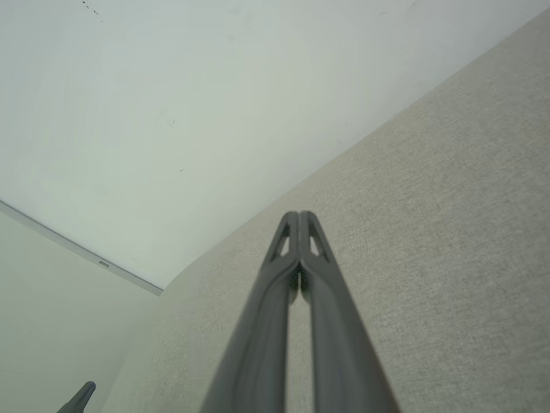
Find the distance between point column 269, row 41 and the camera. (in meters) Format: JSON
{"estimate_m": 0.558}

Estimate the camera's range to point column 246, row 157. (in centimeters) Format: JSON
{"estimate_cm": 73.7}

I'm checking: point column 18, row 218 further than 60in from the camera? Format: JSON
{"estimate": false}

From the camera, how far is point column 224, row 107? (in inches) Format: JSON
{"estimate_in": 26.1}

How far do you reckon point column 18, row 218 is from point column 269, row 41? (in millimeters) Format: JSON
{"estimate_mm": 1101}

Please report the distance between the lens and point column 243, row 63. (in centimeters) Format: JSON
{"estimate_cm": 59.4}

